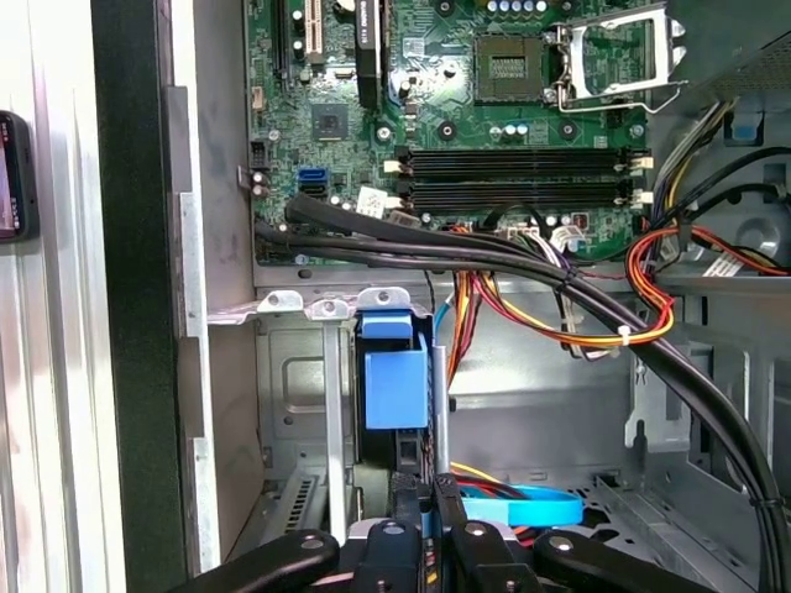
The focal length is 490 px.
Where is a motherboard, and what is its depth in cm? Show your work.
Pixel: (404, 111)
Endpoints: (250, 129), (645, 129)
Size in pixels = 645 - 250 = 395 px
Real size ~ 24.3 cm
Distance from the camera = focal length * real size / size in pixels = 490 * 24.3 / 395 = 30.1 cm
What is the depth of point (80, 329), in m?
0.316
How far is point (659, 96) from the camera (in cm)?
28.8
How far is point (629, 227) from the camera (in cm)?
30.6
